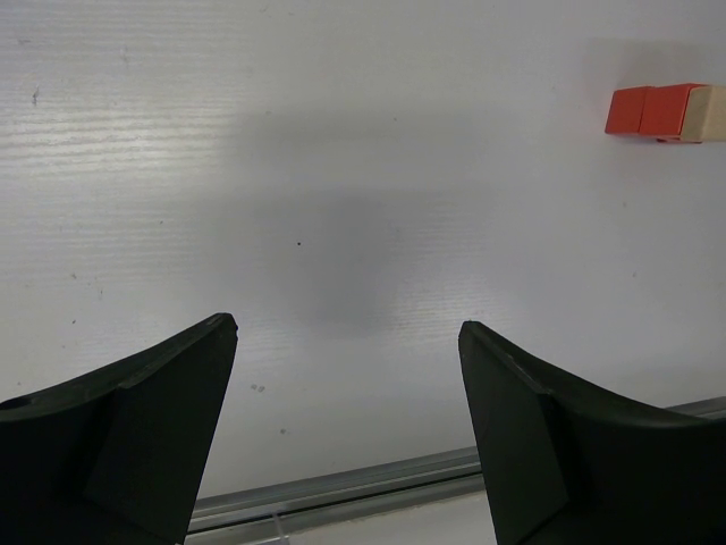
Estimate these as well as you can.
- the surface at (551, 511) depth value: 77 millimetres
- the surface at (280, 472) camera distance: 327 millimetres
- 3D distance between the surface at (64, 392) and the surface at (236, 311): 207 millimetres
